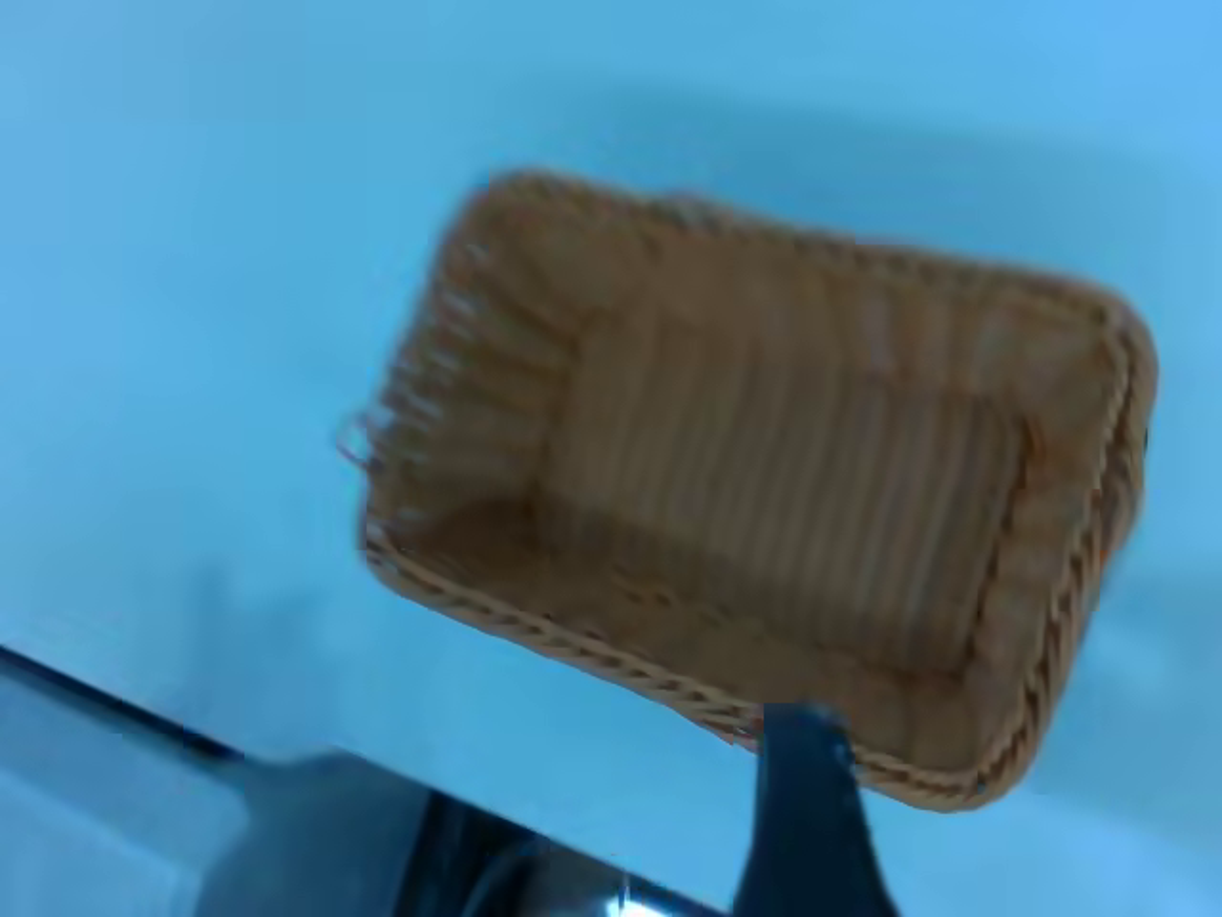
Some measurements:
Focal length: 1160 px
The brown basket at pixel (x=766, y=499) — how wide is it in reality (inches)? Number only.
7.7
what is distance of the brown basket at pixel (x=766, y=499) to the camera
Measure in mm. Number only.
586
